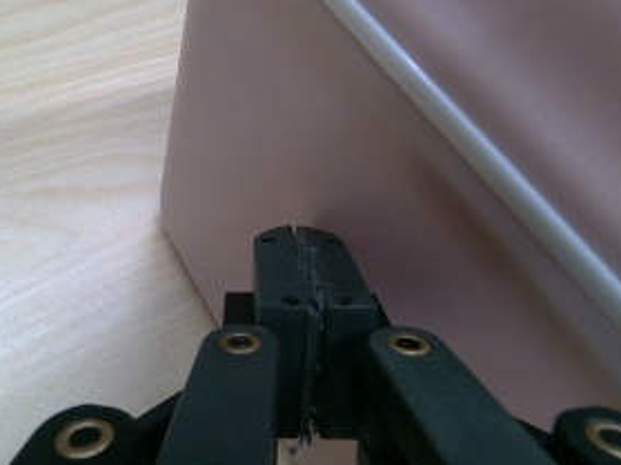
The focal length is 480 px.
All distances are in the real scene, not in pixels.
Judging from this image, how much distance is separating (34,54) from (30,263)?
11.6 cm

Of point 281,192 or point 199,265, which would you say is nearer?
point 281,192

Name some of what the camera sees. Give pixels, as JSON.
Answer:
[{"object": "pink wall", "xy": [283, 134]}]

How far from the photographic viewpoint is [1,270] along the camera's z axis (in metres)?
0.159

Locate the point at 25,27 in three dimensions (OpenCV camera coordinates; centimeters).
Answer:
(-14.2, -10.2, 22.7)

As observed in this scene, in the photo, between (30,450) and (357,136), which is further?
(357,136)

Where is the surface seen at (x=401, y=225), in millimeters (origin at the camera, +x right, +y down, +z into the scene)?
(16, -1, 88)

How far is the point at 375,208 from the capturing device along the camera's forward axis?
9.1 cm

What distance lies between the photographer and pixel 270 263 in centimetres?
9.5

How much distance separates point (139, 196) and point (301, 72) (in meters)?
0.111

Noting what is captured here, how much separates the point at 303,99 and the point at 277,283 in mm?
39

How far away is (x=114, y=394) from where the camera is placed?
5.92 inches

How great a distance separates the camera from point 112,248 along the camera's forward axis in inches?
7.04

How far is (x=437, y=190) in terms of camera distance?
8.3 cm

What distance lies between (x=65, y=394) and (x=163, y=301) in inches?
1.81

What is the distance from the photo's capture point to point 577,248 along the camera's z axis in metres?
0.084

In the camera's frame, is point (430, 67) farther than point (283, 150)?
No

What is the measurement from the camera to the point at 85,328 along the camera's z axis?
0.158 m
